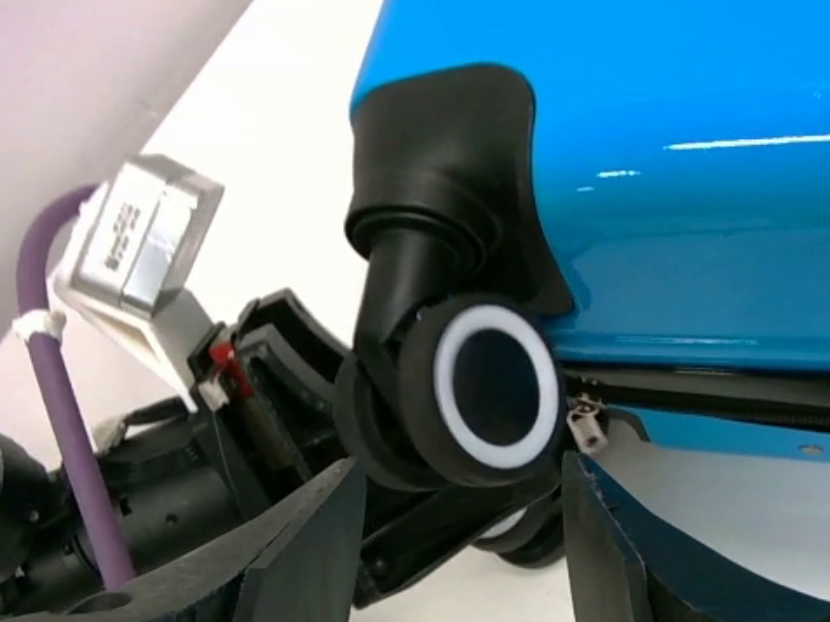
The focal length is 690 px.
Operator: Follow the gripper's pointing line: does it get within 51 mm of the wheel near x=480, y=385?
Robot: Yes
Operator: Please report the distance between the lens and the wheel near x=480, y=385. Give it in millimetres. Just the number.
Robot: 192
